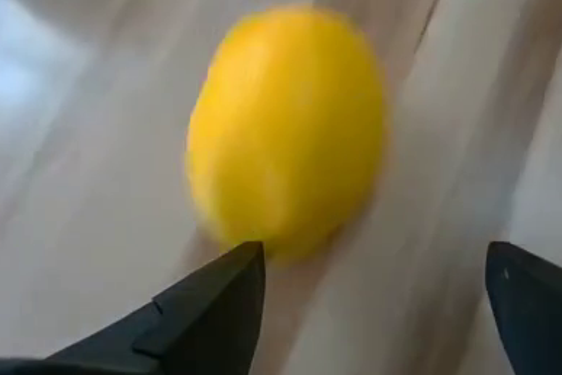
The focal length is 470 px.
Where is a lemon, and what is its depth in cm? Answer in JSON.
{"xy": [288, 127], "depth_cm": 10.8}
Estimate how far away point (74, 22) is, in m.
0.183
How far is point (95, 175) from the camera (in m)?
0.158
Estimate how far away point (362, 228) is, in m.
0.138
